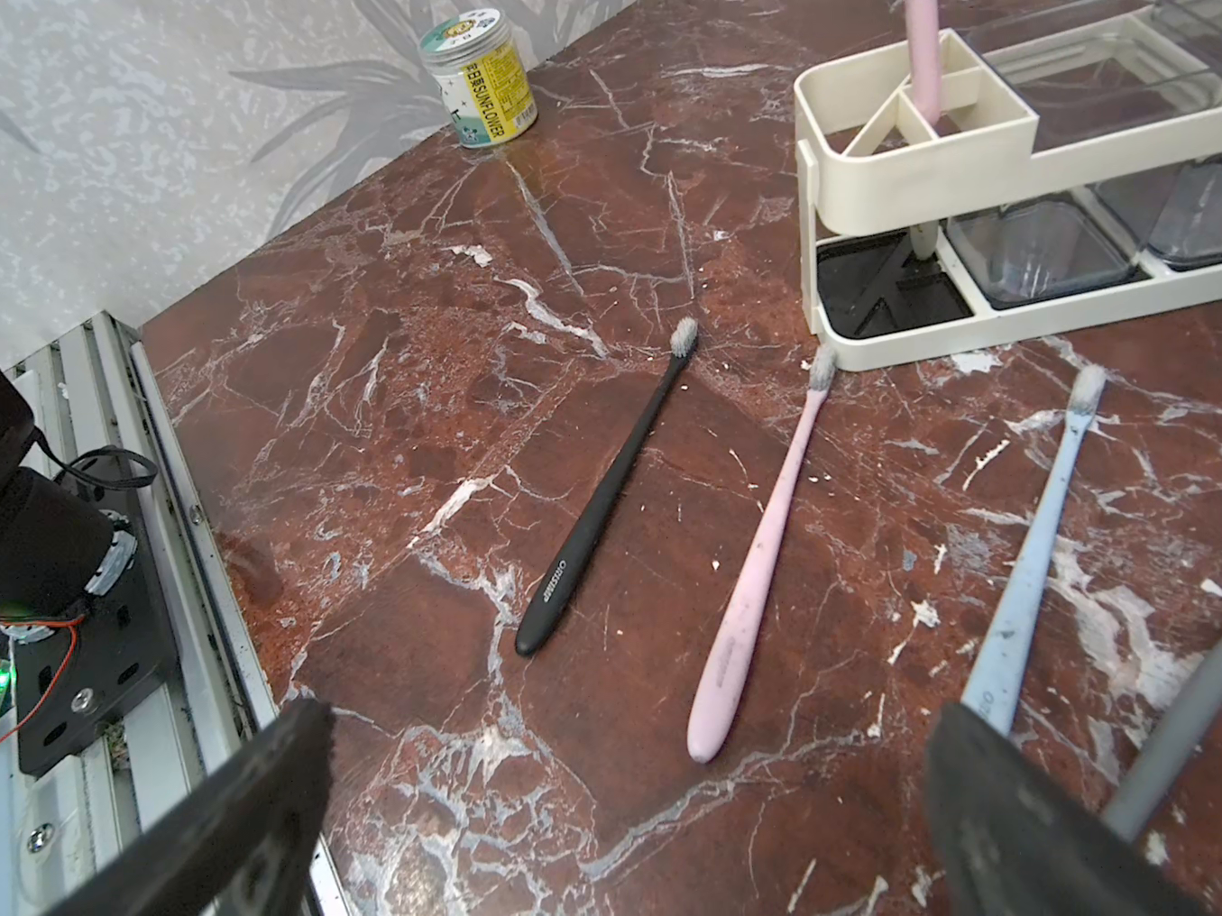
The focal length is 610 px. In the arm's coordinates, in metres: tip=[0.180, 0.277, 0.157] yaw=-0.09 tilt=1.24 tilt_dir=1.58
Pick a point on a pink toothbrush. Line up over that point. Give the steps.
Pink toothbrush: pixel (736, 639)
Going straight down, the gripper lands at: (745, 871)
Error right in the picture ≈ 0.006 m
Error up in the picture ≈ 0.066 m
Picture right, in the arm's axes = (cos(yaw), sin(yaw)) = (cos(-0.09), sin(-0.09)) = (0.996, -0.090)
Picture up, in the arm's axes = (-sin(yaw), cos(yaw)) = (0.090, 0.996)
Move = error right · picture right + error up · picture up = 0.006 · (0.996, -0.090) + 0.066 · (0.090, 0.996) = (0.012, 0.065) m
Goal = tip + move = (0.180, 0.277) + (0.012, 0.065) = (0.192, 0.342) m
Length of the move = √(0.012² + 0.065²) = 0.066 m
Lined up to begin with (within 0.02 m)? 0.066 ≥ 0.02, so no
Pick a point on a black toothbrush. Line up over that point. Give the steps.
Black toothbrush: pixel (549, 602)
Going straight down, the gripper lands at: (745, 871)
Error right in the picture ≈ -0.072 m
Error up in the picture ≈ 0.088 m
Picture right, in the arm's axes = (cos(yaw), sin(yaw)) = (cos(-0.09), sin(-0.09)) = (0.996, -0.090)
Picture up, in the arm's axes = (-sin(yaw), cos(yaw)) = (0.090, 0.996)
Move = error right · picture right + error up · picture up = -0.072 · (0.996, -0.090) + 0.088 · (0.090, 0.996) = (-0.064, 0.094) m
Goal = tip + move = (0.180, 0.277) + (-0.064, 0.094) = (0.116, 0.371) m
Length of the move = √((-0.064)² + 0.094²) = 0.114 m
Lined up to begin with (within 0.02 m)? 0.114 ≥ 0.02, so no
